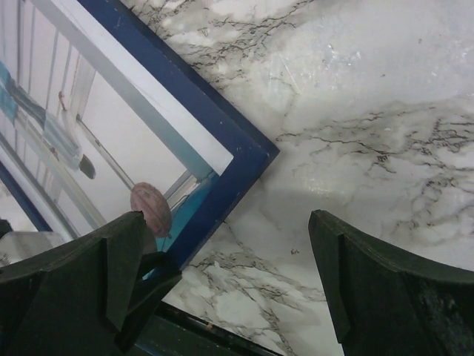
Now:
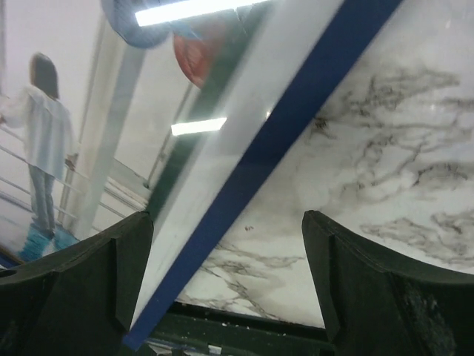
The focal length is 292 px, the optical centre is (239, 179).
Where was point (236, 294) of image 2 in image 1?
[267, 324]
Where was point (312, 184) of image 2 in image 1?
[365, 215]
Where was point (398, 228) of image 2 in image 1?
hidden
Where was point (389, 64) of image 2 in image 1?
[455, 110]
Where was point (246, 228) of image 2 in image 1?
[292, 252]
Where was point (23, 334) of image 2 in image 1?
on the gripper
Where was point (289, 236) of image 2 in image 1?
hidden
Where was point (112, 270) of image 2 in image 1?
on the gripper
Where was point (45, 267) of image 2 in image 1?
on the gripper
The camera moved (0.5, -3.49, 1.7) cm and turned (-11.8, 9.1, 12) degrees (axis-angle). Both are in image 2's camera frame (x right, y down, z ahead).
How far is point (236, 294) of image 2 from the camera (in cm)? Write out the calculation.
Match in image 1: (267, 324)
Lens distortion: small
With the camera's turn undone = (267, 324) rotated by (11.8, -9.1, -12) degrees = (242, 251)
Disparity in y = 251 - 294 = -43 px
Pixels from centre = 251 - 179 = 72 px
Depth = (focal length * move down - pixels from centre * move ahead) / disparity = (292 * (-3.49) - 72 * 1.7) / (-43) = (-1019.08 - 122.4) / (-43) = -1141.48 / (-43) = 26.5 cm
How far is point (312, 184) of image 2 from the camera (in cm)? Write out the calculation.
Match in image 1: (365, 215)
Lens distortion: small
With the camera's turn undone = (365, 215) rotated by (11.8, -9.1, -12) degrees = (312, 134)
Disparity in y = 134 - 184 = -50 px
Pixels from centre = 134 - 179 = -45 px
Depth = (focal length * move down - pixels from centre * move ahead) / disparity = (292 * (-3.49) - (-45) * 1.7) / (-50) = (-1019.08 - (-76.5)) / (-50) = -942.58 / (-50) = 18.9 cm
